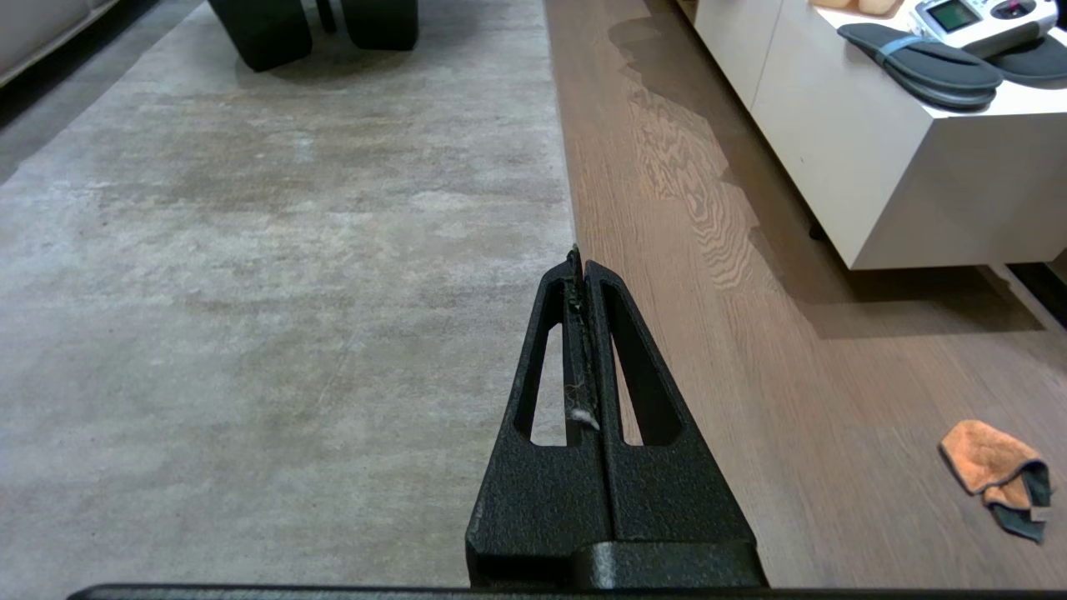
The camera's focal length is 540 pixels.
For a two-finger grasp, how wide is the cloth near column 1002, row 469? 0.10 m
So how far away from us is the wheel near column 376, row 34 in this picture? 1.85 m
Distance of the wheel near column 376, row 34 relative to the cloth near column 1002, row 469? 2.02 m
